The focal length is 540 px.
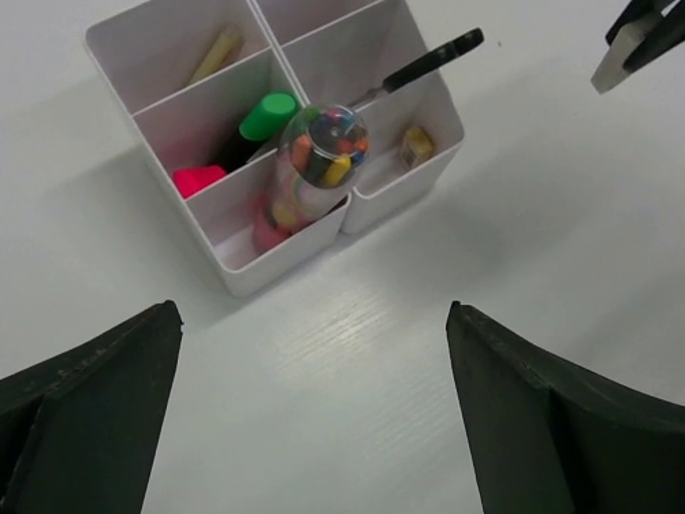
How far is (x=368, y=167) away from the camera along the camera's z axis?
0.42 metres

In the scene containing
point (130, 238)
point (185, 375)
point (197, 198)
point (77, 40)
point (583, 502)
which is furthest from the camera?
point (77, 40)

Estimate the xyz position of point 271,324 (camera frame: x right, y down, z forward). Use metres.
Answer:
(-0.050, 0.048, 0.379)

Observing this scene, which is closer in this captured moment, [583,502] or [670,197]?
[583,502]

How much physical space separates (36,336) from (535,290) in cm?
36.0

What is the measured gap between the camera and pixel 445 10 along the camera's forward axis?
487 mm

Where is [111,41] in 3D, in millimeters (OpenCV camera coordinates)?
(-131, -122, 297)

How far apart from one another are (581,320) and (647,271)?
0.07 meters

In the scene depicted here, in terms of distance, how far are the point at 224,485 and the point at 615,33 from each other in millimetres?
354

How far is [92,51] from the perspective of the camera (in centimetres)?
29.0

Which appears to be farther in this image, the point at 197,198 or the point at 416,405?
the point at 416,405

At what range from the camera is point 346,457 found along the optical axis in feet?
1.17

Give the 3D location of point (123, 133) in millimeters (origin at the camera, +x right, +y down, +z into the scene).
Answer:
(-170, -96, 411)

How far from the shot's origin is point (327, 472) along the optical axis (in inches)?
13.90

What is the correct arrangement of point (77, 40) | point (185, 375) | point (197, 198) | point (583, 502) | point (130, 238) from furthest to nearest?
1. point (77, 40)
2. point (130, 238)
3. point (185, 375)
4. point (197, 198)
5. point (583, 502)

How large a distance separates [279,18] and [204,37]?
0.06 meters

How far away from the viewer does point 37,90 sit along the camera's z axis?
414mm

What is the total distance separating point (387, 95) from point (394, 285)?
0.449 feet

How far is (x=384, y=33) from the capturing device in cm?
37.3

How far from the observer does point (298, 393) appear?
1.203 feet

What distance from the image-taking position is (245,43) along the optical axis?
13.43 inches

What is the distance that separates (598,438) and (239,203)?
30.6cm

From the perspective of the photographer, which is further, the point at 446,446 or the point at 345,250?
the point at 345,250
